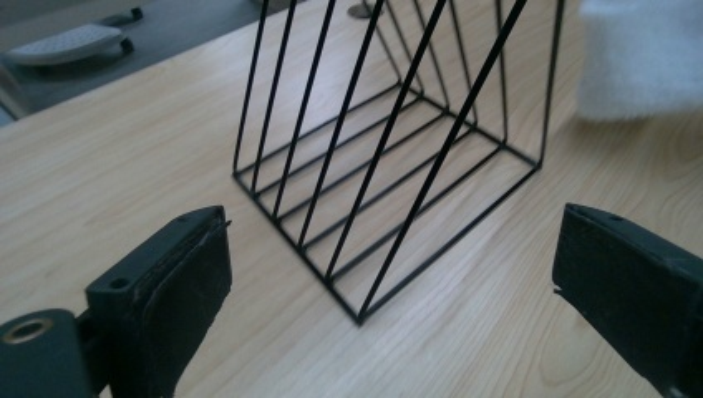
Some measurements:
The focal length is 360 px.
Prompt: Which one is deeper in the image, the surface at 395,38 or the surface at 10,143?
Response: Farther: the surface at 395,38

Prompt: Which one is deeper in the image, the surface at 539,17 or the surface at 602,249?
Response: Farther: the surface at 539,17

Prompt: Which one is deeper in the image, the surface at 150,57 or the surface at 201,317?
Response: Farther: the surface at 150,57

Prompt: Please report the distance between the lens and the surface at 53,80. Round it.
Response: I'd estimate 146 cm.

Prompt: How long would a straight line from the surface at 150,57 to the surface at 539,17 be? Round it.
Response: 160 cm

